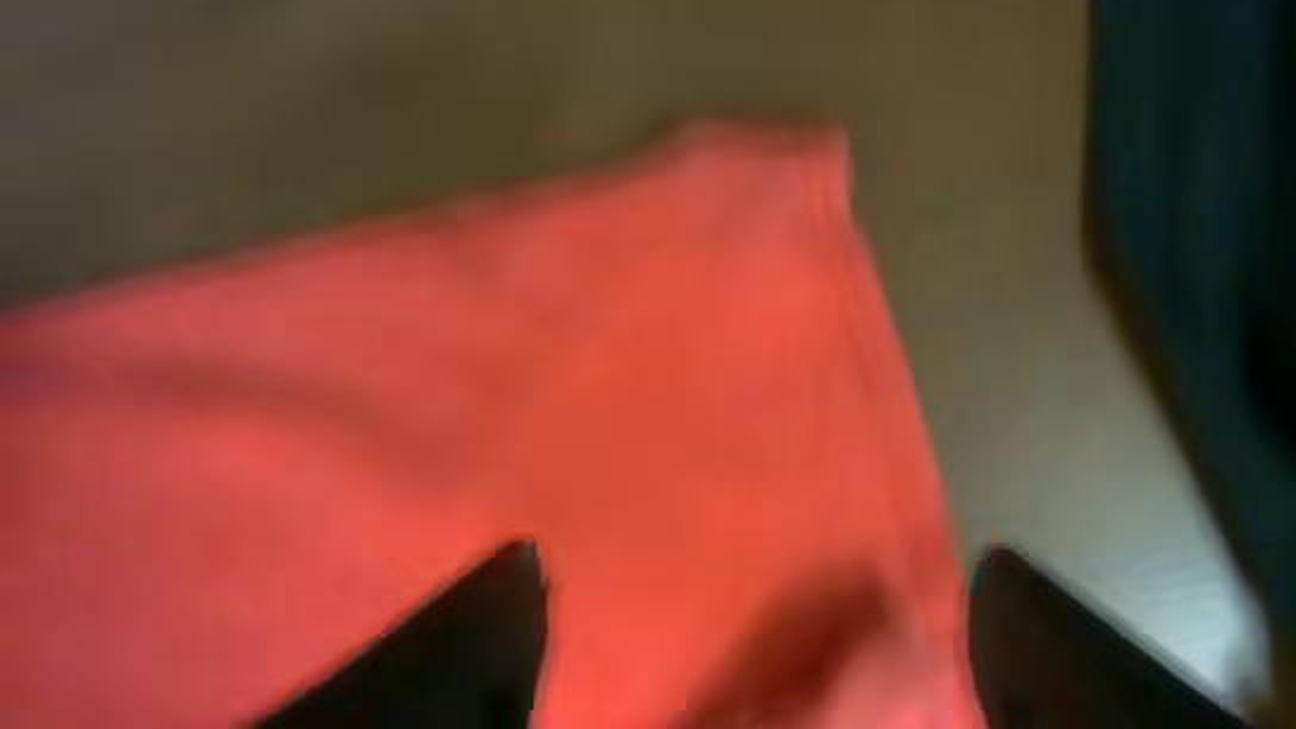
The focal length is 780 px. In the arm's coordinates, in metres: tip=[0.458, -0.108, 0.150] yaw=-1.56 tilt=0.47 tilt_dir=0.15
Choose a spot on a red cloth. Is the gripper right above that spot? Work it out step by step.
Red cloth: at (580, 363)
Where the gripper would land: (792, 422)
Gap right in the image ≈ -0.071 m
Gap up in the image ≈ 0.019 m
Image right, in the arm's axes = (cos(yaw), sin(yaw)) = (cos(-1.56), sin(-1.56)) = (0.011, -1.000)
Image up, in the arm's axes = (-sin(yaw), cos(yaw)) = (1.000, 0.011)
Move = gap right · image right + gap up · image up = -0.071 · (0.011, -1.000) + 0.019 · (1.000, 0.011) = (0.018, 0.071) m
New position = tip + move = (0.458, -0.108) + (0.018, 0.071) = (0.476, -0.037) m
Distance to move = √(0.018² + 0.071²) = 0.073 m
Lined up (within 0.02 m)? 0.073 ≥ 0.02, so no
